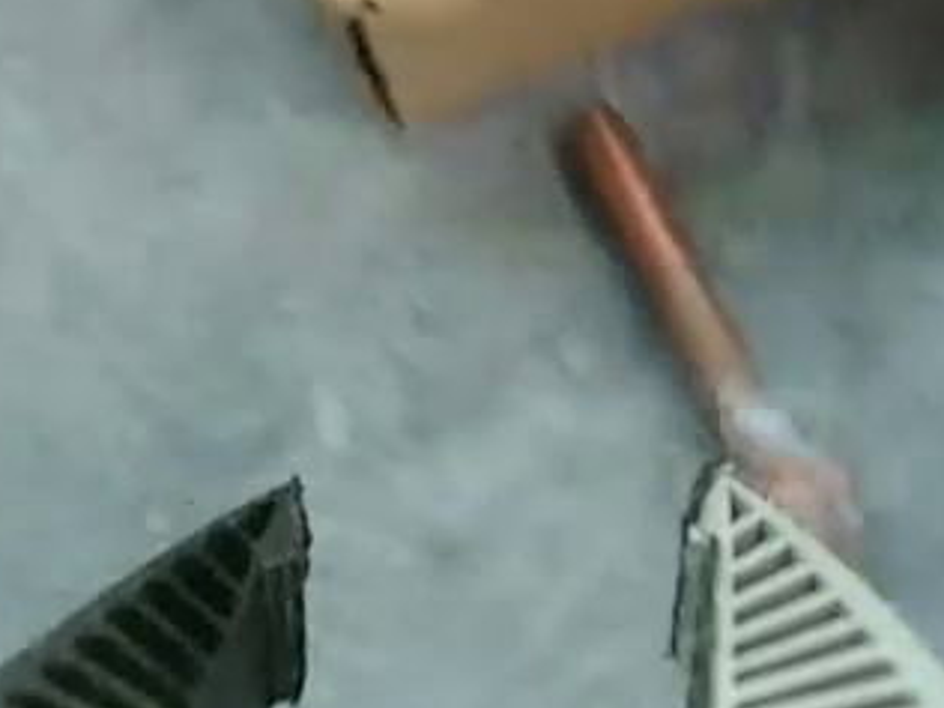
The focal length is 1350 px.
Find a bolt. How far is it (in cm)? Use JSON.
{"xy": [670, 300], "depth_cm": 20.2}
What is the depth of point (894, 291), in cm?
20.4
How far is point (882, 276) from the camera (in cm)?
20.4
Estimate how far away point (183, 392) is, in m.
0.221
